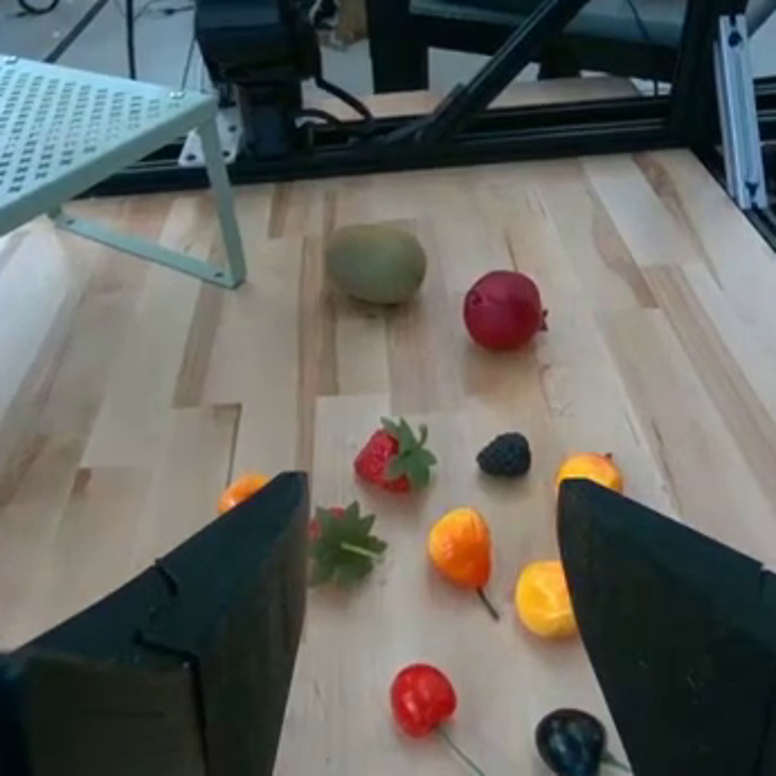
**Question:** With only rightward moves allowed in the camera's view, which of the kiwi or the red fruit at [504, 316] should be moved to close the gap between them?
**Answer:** the kiwi

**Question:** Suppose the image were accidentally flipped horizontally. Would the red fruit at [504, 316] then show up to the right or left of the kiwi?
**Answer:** left

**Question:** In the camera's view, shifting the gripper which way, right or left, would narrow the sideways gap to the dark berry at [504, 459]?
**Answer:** right

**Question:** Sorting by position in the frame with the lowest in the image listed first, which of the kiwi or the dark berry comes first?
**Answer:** the dark berry

